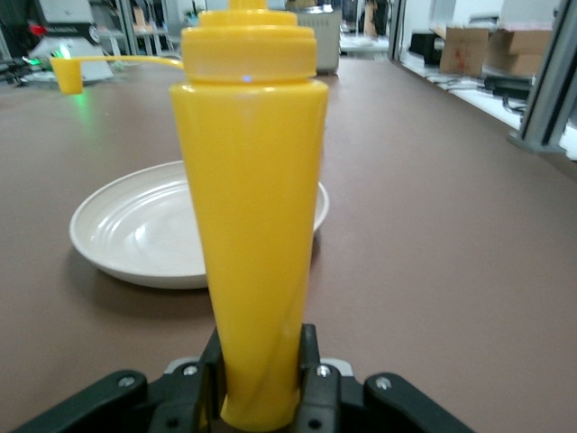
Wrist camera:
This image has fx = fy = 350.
Between pixel column 401, row 133 and pixel column 462, row 249, the nearer to the camera turns out to be pixel column 462, row 249.
distance from pixel column 30, row 66 to pixel column 537, row 359 is roughly 120 cm
Pixel column 416, row 176 appears at a camera distance of 39 cm.
